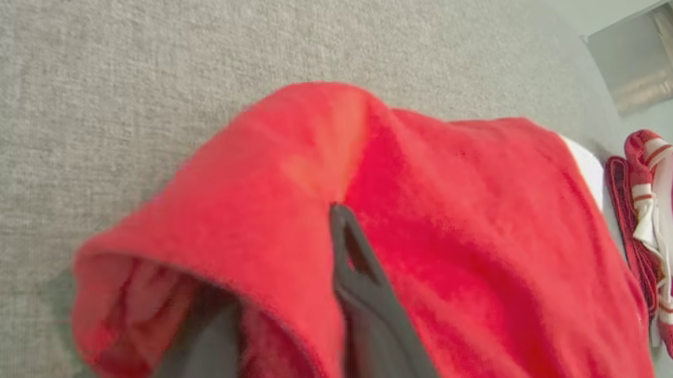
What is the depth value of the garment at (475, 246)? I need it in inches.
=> Close to 4.5 in.
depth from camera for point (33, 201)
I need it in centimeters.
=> The camera is 9.1 cm from point (33, 201).
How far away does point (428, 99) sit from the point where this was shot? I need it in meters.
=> Around 0.220 m.
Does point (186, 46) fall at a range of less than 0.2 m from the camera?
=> yes
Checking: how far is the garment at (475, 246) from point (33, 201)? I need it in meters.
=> Around 0.103 m, point to point.
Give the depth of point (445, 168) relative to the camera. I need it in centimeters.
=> About 12.7 cm.
